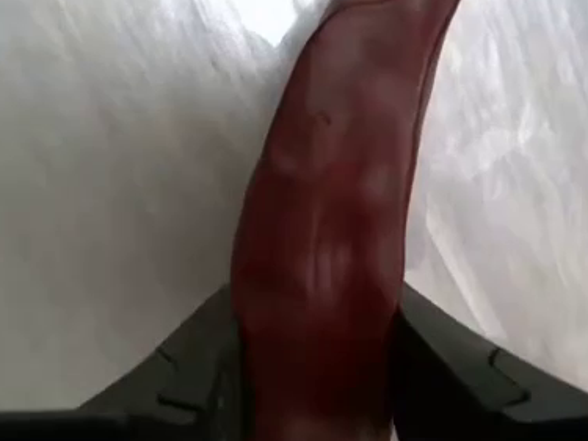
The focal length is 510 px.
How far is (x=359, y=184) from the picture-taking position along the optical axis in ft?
0.27

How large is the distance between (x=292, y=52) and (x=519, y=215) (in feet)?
0.23

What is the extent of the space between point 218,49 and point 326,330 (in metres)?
0.06

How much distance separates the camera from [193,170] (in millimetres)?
115

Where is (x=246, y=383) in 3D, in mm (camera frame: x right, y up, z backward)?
(-8, -27, -84)

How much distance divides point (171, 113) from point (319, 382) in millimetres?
64

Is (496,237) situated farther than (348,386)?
Yes

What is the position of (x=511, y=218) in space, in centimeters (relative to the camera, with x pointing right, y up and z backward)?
(5.4, 0.0, -13.2)

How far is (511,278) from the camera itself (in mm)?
136

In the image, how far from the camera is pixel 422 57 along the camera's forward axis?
0.09 m

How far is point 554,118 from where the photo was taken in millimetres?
126

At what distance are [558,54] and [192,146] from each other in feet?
0.29

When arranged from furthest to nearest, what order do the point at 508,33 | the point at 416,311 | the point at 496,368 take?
the point at 508,33 → the point at 416,311 → the point at 496,368

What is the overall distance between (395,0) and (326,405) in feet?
0.23

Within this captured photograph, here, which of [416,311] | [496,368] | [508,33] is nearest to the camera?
[496,368]

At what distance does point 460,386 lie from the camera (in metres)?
0.07

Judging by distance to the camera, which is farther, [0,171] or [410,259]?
[410,259]

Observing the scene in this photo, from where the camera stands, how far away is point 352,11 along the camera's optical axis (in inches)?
3.64

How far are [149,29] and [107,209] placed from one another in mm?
40

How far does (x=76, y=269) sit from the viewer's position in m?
0.12

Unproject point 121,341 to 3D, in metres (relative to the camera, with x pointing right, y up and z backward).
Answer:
(-0.042, -0.029, -0.123)

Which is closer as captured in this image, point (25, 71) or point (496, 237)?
point (25, 71)

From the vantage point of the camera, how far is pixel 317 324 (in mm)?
83
